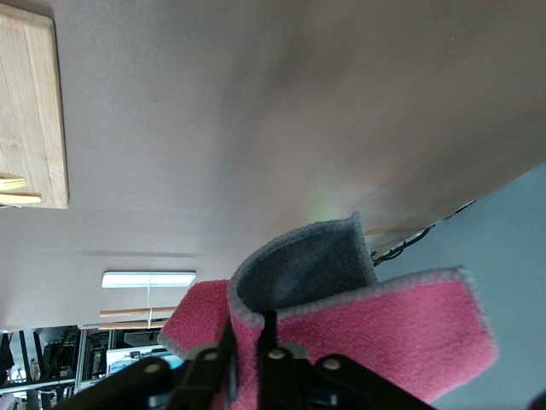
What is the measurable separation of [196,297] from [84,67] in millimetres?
287

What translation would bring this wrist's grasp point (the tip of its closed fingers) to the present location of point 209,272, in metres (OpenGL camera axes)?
(-0.178, -0.129, -0.784)

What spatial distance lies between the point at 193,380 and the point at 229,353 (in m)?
0.024

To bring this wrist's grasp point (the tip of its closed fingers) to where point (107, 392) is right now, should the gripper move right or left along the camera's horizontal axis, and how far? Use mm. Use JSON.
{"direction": "left", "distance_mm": 39}

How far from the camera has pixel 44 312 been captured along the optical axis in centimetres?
105.6

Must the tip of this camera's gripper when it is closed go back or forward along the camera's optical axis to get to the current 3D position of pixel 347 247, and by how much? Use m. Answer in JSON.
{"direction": "forward", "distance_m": 0.026}

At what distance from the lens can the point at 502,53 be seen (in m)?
0.400

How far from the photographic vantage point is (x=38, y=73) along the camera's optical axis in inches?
12.67

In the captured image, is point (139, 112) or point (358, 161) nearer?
point (139, 112)

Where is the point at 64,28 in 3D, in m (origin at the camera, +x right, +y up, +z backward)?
(-0.192, 0.162, -0.298)

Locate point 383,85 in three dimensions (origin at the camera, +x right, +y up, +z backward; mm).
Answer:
(138, 153, -417)

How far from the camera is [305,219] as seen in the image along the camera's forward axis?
73.2 centimetres

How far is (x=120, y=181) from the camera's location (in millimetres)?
509

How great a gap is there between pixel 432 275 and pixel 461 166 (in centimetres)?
56.5

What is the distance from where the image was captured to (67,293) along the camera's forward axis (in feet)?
3.053

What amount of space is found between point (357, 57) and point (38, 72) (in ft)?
1.093

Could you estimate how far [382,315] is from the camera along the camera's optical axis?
151 mm

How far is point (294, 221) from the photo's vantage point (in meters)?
0.732

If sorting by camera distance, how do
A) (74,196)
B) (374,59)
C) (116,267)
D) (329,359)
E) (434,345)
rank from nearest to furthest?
(329,359)
(434,345)
(374,59)
(74,196)
(116,267)

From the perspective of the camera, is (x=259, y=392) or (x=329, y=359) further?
(x=329, y=359)

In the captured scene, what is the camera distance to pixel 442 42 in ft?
1.220

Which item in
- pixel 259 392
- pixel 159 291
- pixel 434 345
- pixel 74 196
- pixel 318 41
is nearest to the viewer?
pixel 259 392

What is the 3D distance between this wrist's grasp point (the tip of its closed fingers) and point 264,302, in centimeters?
1.4

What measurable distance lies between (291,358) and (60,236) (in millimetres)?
669

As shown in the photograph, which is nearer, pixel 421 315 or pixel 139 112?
pixel 421 315

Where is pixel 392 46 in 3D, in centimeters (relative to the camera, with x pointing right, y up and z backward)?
(13.2, 17.9, -36.8)

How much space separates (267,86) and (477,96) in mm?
302
